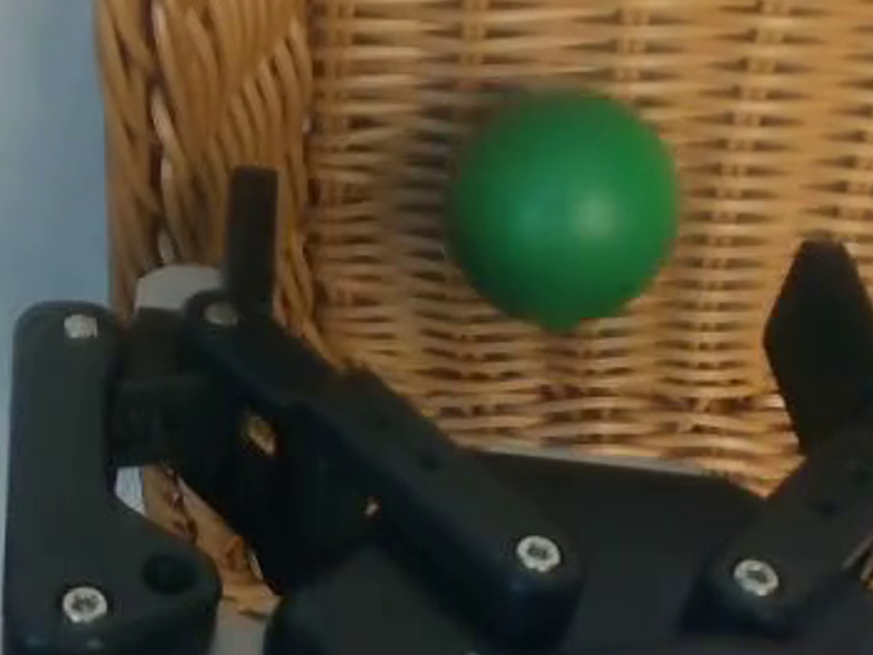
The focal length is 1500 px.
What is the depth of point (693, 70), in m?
0.290
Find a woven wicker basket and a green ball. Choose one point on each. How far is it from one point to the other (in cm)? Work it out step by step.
Woven wicker basket: pixel (869, 21), depth: about 28.6 cm
Green ball: pixel (566, 192), depth: about 27.4 cm
Gap in the image plane: about 6.7 cm
Depth gap = 28.6 - 27.4 = 1.2 cm
Straight-line distance = sqrt(gap in the image plane^2 + depth gap^2) = sqrt(6.7^2 + 1.2^2) = 6.8 cm
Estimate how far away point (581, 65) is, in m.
0.290
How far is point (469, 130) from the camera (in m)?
0.297
